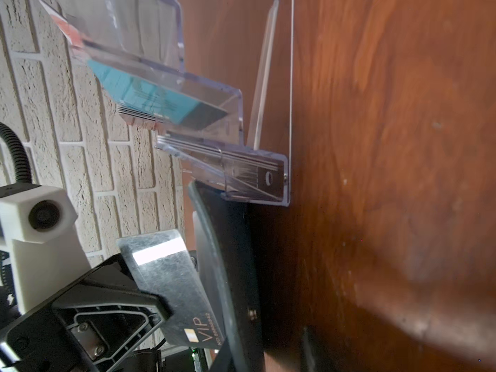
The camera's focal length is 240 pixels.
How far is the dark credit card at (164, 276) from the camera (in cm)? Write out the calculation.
Real span ≈ 8.6 cm
Opposite edges: (146, 234), (197, 347)
Apparent span = √((197 - 146)² + (347 - 234)²) = 124 px
Depth = focal length × real span / apparent span = 240 × 8.6 / 124 = 16.6 cm
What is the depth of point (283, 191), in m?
0.114
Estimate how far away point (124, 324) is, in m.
0.188
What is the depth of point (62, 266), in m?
0.185
